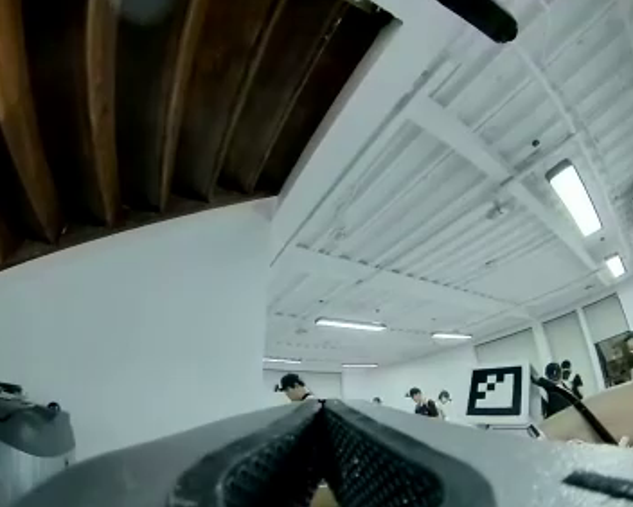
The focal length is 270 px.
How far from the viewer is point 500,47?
1.063m

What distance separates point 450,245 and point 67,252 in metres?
3.065

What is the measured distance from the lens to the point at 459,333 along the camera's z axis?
16.076 feet

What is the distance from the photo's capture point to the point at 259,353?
58.53 inches

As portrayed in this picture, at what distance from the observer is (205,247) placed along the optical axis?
1.501m

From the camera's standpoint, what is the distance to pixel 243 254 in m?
1.636

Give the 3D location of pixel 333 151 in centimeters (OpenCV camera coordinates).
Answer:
(9.1, -54.6, 141.3)

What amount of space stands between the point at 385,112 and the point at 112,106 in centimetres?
115.4

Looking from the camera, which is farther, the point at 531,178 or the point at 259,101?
the point at 531,178

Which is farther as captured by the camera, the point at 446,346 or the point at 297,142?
the point at 446,346

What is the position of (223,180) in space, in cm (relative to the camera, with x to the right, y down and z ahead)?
(-56.9, -45.3, 160.5)

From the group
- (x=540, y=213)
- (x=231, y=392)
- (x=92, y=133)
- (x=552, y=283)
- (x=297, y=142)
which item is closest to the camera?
(x=92, y=133)

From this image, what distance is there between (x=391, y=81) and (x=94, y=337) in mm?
1758

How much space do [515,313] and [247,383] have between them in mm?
4995

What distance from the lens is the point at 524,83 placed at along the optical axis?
121.2 centimetres

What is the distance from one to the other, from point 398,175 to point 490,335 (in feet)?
17.165

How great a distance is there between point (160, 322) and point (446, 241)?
2.564 meters

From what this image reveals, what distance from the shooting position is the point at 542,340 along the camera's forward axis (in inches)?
181.99

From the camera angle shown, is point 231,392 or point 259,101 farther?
point 231,392

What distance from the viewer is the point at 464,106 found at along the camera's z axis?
1398 millimetres

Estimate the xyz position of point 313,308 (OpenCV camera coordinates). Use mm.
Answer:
(-39, 795, 3870)

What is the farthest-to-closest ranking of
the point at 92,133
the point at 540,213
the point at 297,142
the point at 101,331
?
1. the point at 540,213
2. the point at 297,142
3. the point at 101,331
4. the point at 92,133

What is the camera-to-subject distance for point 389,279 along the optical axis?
10.325 feet
